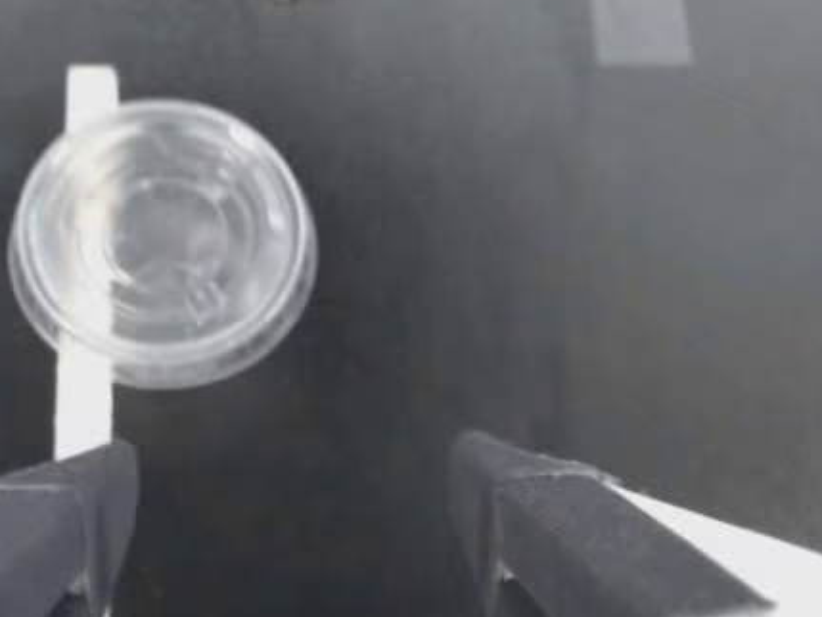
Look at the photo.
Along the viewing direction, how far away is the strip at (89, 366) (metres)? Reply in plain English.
Along the camera's viewing axis, the strip at (89, 366) is 0.209 metres out.
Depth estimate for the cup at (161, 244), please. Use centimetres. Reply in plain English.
From the viewpoint of this photo, the cup at (161, 244) is 21.0 centimetres away.
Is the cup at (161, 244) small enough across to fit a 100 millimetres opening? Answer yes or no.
Yes.
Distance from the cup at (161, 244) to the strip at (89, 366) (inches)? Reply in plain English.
distance from the strip at (89, 366) to the cup at (161, 244) is roughly 1.0 inches
